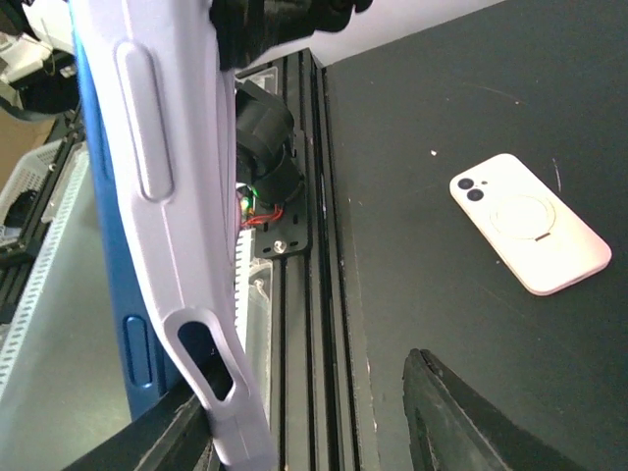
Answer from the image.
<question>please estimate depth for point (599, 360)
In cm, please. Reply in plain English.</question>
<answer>I'd estimate 29.6 centimeters.</answer>
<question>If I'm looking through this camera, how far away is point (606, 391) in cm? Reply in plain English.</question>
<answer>It's about 28.5 centimeters away.</answer>
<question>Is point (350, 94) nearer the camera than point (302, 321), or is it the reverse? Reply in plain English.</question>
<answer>Point (302, 321).</answer>
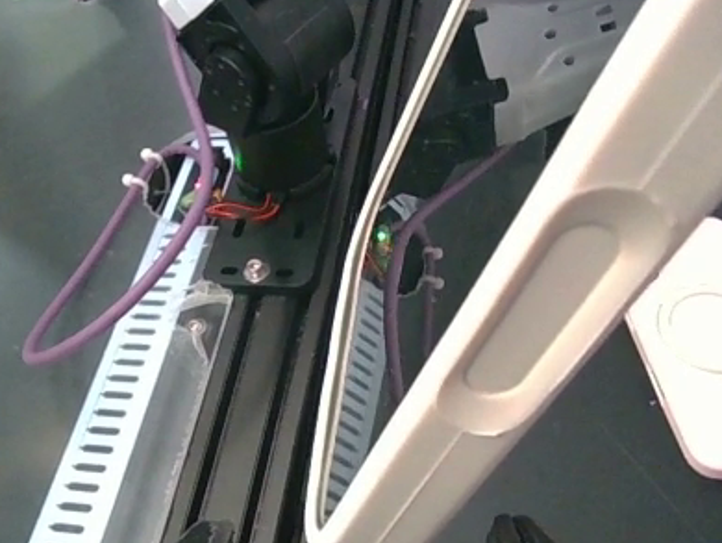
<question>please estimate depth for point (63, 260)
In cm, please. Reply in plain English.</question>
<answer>I'd estimate 48.1 centimeters.</answer>
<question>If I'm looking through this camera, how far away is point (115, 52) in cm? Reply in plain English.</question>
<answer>It's about 63.4 centimeters away.</answer>
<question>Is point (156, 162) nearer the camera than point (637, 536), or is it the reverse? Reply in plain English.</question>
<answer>Point (637, 536).</answer>
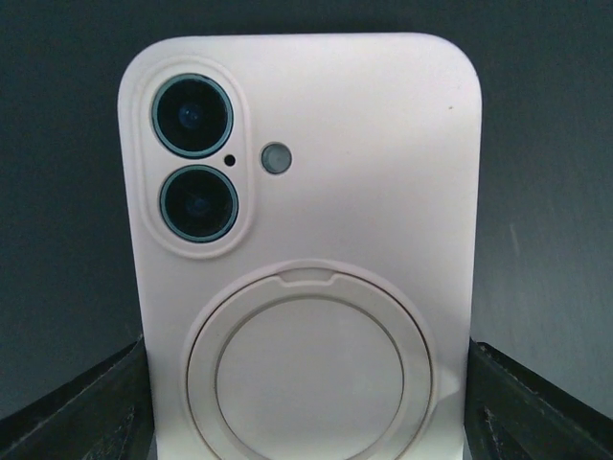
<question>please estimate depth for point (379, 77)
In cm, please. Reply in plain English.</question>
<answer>I'd estimate 7.6 centimeters.</answer>
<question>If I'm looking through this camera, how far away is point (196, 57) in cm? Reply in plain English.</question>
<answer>It's about 7.4 centimeters away.</answer>
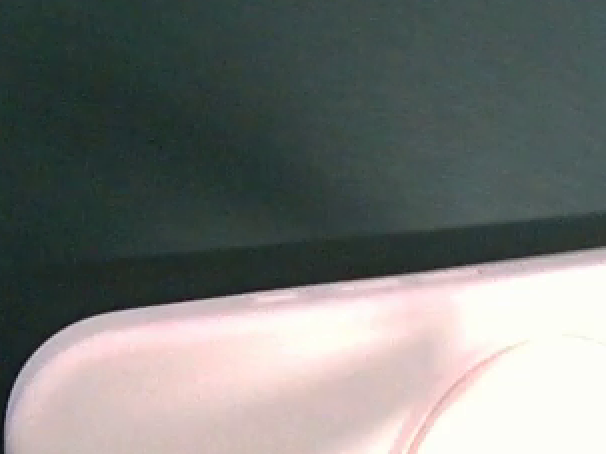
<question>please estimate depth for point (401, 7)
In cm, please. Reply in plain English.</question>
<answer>I'd estimate 11.5 centimeters.</answer>
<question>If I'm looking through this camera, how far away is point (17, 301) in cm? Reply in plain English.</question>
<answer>It's about 9.8 centimeters away.</answer>
